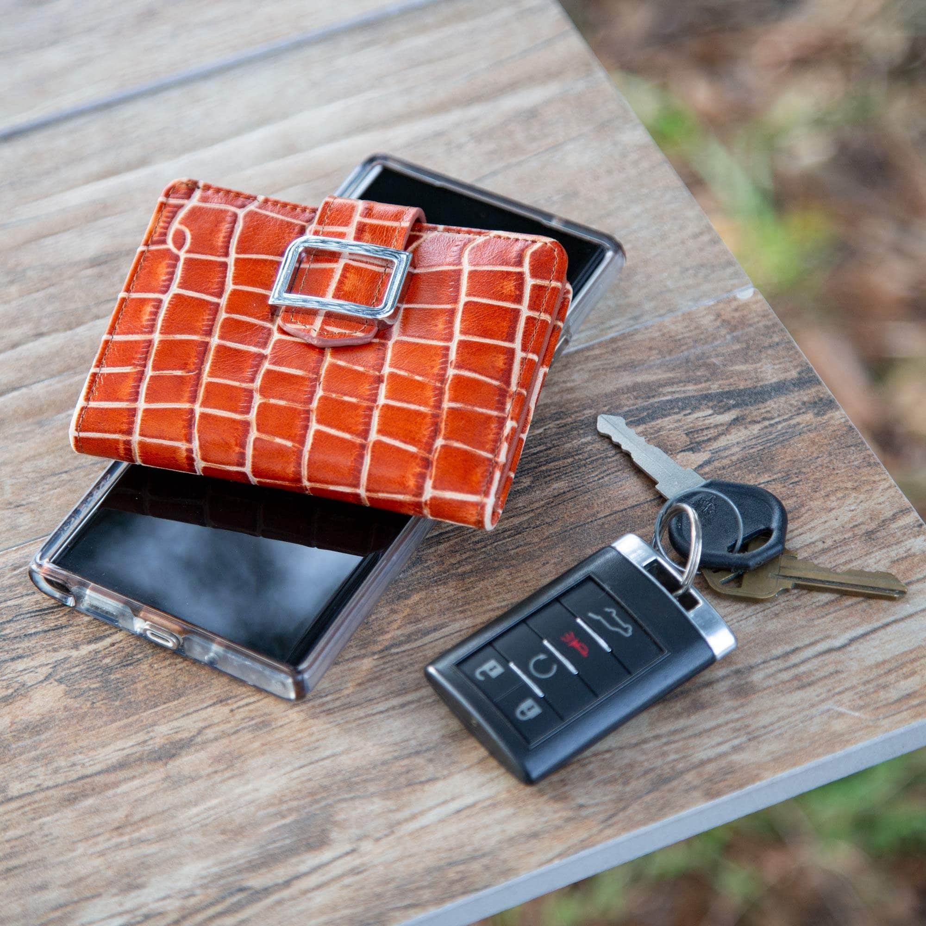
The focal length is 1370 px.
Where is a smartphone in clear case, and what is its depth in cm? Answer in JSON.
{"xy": [274, 539], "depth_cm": 34.0}
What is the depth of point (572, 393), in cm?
37.4
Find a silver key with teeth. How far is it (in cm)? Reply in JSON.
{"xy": [707, 505], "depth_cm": 34.5}
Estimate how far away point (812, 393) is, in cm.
36.8
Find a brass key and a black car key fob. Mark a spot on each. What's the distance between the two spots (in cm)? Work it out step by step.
Brass key: pixel (802, 578), depth ≈ 33.7 cm
Black car key fob: pixel (580, 656), depth ≈ 31.8 cm
Offset in the image plane ≈ 5.8 cm
Depth offset = 33.7 − 31.8 = 1.9 cm
Straight-line distance = √(offset in the image plane² + depth offset²) = √(5.8² + 1.9²) = 6.1 cm
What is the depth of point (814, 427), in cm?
36.3
